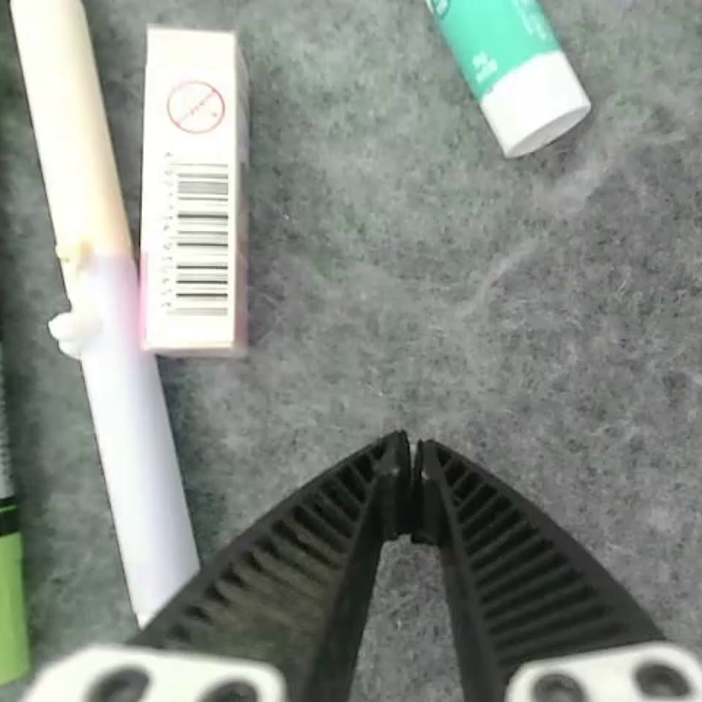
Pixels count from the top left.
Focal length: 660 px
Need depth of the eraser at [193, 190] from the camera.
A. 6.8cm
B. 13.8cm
B
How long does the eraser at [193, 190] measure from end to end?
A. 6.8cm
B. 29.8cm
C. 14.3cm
A
